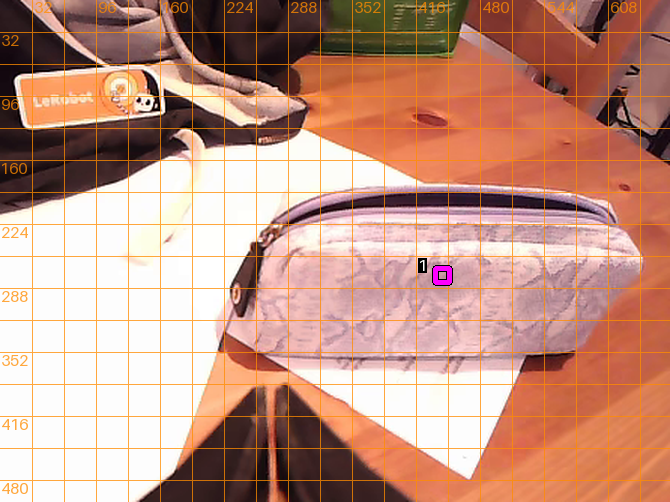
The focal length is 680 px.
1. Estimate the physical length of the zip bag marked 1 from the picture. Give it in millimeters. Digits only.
188
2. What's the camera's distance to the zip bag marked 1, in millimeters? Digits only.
307
